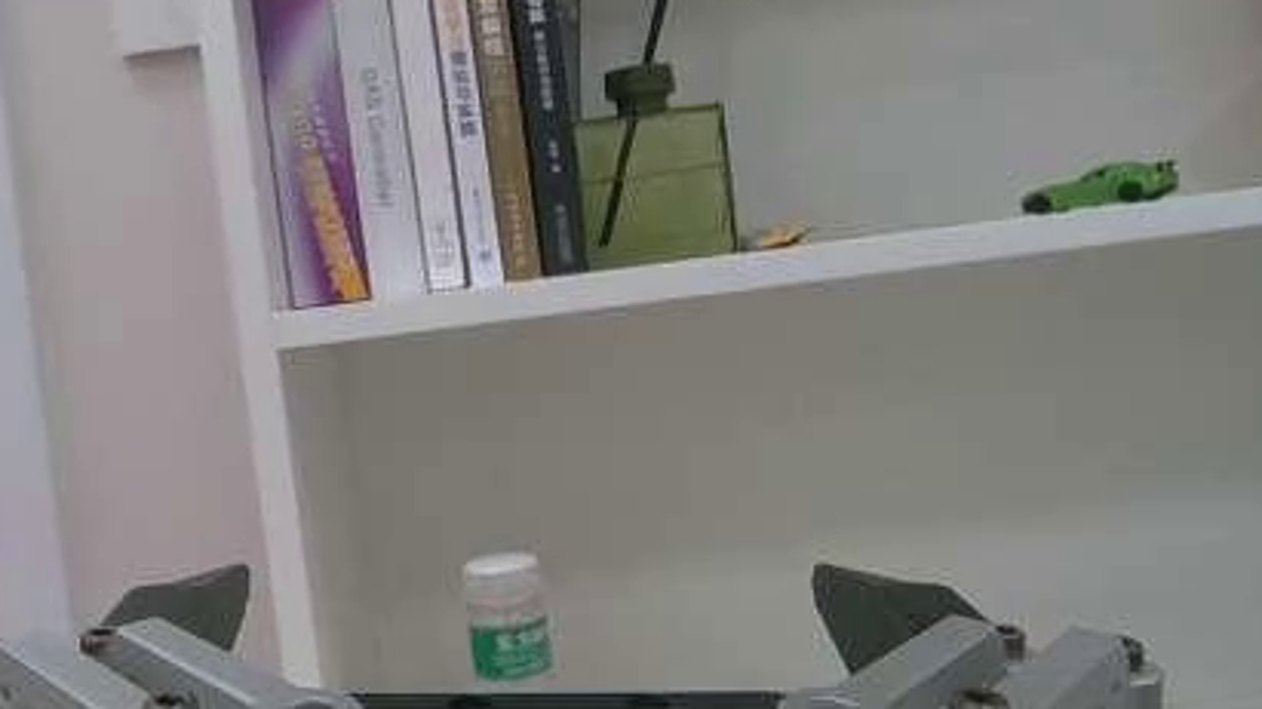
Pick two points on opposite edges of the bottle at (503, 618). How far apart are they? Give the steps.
Actual span ≈ 3.9 cm
Opposite edges: (471, 622), (547, 614)
Span in the image = √((547 − 471)² + (622 − 614)²) = 76 px
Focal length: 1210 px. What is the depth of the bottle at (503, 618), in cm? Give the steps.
Distance from the camera = focal length × actual span ÷ span in the image = 1210 × 3.9 ÷ 76 = 62.1 cm
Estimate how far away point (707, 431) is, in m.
0.83
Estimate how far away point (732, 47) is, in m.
0.83
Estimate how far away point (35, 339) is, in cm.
84.4
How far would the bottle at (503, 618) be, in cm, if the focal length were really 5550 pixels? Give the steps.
Distance from the camera = focal length × actual span ÷ span in the image = 5550 × 3.9 ÷ 76 = 284.8 cm
